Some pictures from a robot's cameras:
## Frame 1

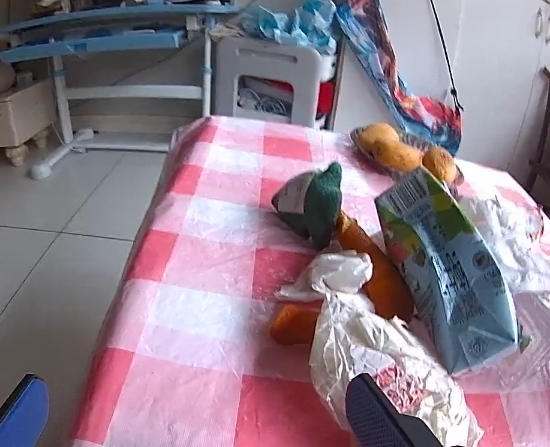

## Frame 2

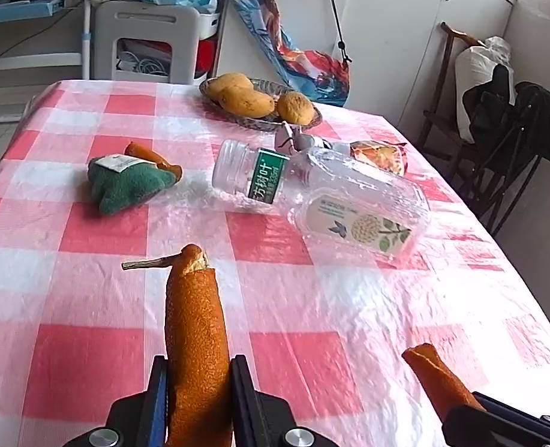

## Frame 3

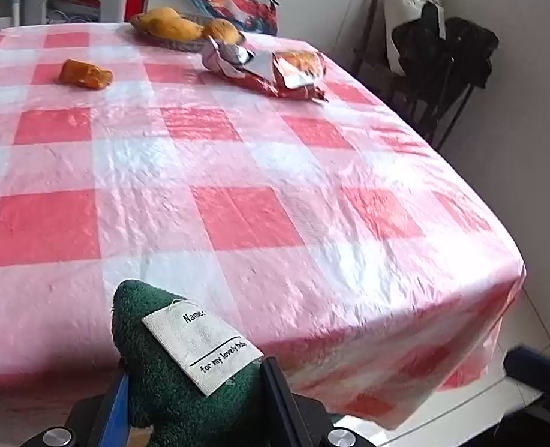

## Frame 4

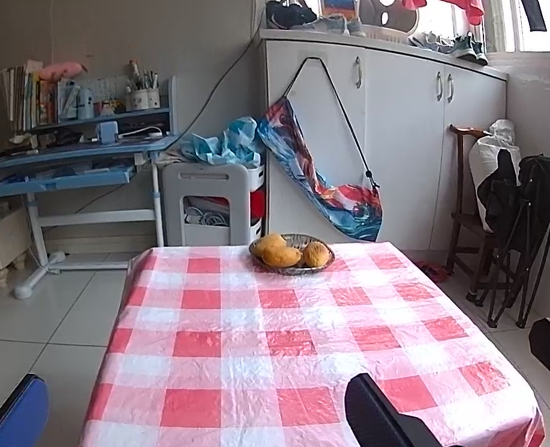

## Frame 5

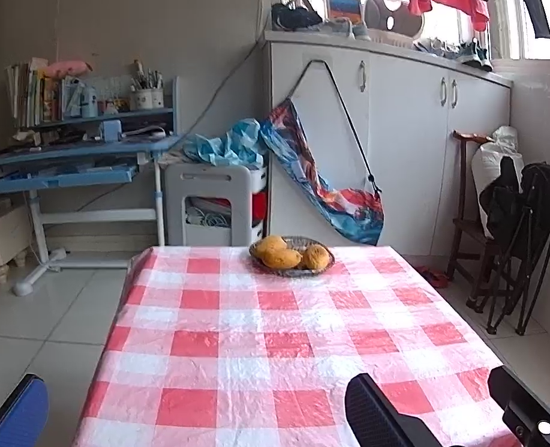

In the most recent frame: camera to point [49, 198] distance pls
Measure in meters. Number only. 1.519
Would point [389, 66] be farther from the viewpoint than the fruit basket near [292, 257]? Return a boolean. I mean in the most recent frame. True
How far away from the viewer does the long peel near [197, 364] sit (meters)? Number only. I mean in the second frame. 0.099
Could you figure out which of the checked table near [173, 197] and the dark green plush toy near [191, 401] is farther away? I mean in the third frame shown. checked table
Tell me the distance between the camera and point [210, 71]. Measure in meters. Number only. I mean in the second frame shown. 1.184
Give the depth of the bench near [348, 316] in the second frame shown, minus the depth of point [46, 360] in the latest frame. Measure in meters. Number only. -0.677
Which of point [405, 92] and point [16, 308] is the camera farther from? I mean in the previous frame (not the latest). point [405, 92]
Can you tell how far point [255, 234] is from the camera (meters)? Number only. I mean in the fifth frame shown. 1.470
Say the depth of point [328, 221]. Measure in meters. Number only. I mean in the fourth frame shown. 1.480
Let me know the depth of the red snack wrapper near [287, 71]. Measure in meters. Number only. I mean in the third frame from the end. 0.359
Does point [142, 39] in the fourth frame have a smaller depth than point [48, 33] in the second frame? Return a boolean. False
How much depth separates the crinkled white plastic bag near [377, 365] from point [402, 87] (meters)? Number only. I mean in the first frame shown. 0.982
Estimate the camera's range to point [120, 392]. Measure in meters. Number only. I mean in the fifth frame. 0.321
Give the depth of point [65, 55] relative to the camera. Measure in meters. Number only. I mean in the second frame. 1.019
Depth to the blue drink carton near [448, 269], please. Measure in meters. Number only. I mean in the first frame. 0.193
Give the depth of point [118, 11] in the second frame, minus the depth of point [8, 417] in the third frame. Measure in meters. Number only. 0.825
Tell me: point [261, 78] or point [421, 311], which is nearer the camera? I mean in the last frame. point [421, 311]
